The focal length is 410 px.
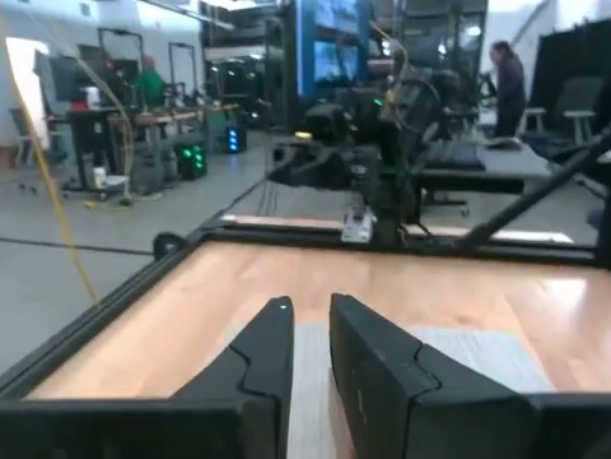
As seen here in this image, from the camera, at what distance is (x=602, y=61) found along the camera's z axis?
11.810 ft

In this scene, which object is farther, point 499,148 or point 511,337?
point 499,148

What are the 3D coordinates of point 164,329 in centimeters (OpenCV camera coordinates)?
(-19.0, 13.5, 53.8)

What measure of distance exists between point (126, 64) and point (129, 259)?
2.891 m

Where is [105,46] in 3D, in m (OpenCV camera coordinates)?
(-2.382, -2.173, 4.688)

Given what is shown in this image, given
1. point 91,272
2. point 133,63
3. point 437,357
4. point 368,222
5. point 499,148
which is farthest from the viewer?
point 133,63

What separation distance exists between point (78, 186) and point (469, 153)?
465.9 cm

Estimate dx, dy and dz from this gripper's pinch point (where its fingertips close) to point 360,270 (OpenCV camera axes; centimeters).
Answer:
(9.2, 5.0, 60.3)

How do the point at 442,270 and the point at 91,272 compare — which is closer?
the point at 442,270

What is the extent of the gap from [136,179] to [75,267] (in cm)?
217.7

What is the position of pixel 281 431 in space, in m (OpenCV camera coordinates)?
(-0.004, 0.036, 0.073)

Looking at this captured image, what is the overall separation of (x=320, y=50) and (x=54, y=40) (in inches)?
195.25

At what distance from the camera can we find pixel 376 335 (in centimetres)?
8.0

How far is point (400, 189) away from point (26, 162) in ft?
19.630

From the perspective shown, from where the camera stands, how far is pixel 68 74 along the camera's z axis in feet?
14.327

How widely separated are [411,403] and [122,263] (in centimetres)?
315.5

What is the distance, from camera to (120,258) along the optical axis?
3.001 meters

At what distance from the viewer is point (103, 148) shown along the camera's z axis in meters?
4.679

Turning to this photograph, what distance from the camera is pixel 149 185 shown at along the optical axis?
4.839 m

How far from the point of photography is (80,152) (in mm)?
4552

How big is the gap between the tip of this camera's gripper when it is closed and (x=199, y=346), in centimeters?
43.3

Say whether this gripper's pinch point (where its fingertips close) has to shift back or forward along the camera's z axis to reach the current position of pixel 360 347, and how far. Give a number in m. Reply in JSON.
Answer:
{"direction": "back", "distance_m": 0.031}

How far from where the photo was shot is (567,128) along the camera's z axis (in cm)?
381.4

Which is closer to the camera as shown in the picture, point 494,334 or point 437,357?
point 437,357

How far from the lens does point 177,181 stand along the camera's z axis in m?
5.153

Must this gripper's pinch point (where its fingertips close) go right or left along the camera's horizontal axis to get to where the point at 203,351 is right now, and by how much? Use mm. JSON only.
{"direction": "left", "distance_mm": 126}

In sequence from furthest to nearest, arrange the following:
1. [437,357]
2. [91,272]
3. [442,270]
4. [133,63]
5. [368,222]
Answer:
[133,63], [91,272], [368,222], [442,270], [437,357]
